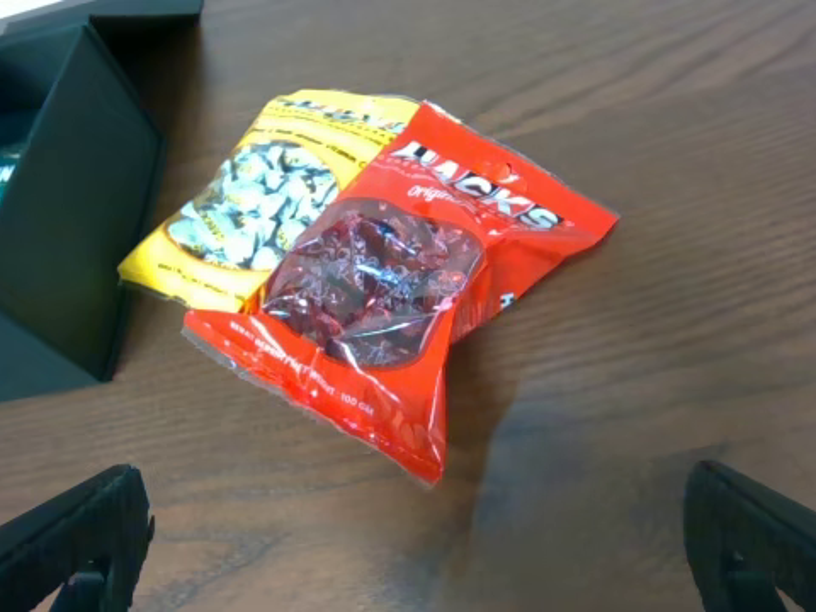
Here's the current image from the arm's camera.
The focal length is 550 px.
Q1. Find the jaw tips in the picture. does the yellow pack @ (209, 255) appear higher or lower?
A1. Higher.

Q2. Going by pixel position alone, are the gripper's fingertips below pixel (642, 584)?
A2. No.

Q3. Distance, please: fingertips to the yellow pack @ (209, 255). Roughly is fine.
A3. Approx. 19 cm.

